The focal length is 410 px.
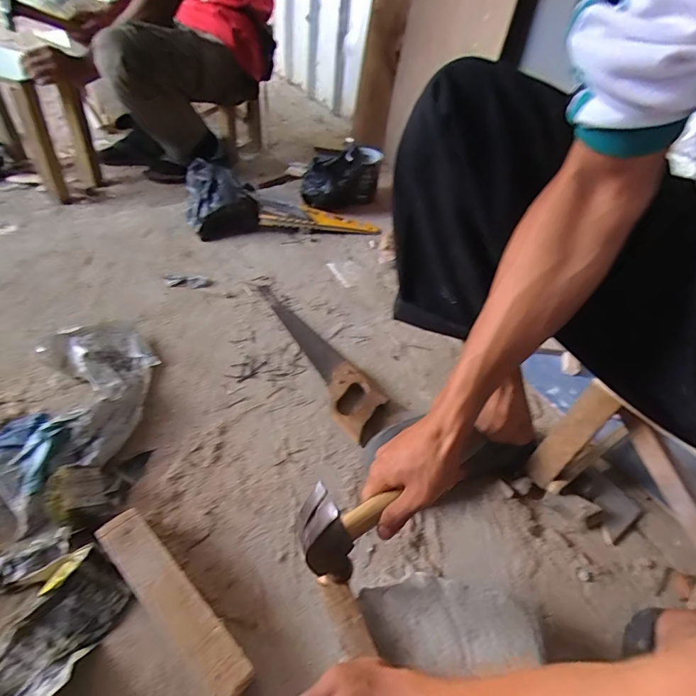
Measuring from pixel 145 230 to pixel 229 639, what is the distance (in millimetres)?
938

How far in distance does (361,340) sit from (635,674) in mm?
660

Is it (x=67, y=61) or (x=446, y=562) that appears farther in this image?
(x=67, y=61)

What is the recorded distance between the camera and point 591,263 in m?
0.348

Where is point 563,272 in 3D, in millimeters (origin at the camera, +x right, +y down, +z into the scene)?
(182, -63, 350)

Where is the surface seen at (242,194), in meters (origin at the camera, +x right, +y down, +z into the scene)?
(-0.262, -0.383, 1.030)

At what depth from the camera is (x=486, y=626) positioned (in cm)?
43.2

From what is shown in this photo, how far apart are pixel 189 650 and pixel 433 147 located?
55.5cm

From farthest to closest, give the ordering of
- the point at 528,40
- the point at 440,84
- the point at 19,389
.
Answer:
the point at 528,40, the point at 19,389, the point at 440,84

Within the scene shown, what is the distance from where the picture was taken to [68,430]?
56.9cm

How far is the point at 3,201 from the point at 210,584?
1.168 meters

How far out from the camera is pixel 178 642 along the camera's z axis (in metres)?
0.422

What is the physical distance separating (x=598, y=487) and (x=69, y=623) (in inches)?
27.77

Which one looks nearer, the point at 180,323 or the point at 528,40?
the point at 180,323

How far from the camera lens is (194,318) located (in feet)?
2.708

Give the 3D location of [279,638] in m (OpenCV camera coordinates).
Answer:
(-0.079, 0.334, 0.472)

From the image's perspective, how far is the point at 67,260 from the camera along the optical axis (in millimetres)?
905

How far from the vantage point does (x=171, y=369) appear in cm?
72.6

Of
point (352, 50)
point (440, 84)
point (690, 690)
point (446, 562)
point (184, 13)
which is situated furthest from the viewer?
point (352, 50)

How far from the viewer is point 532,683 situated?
23.9 cm

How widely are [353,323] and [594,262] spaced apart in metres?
0.545

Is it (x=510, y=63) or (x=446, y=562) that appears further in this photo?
(x=510, y=63)

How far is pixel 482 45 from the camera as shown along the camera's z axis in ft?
3.487
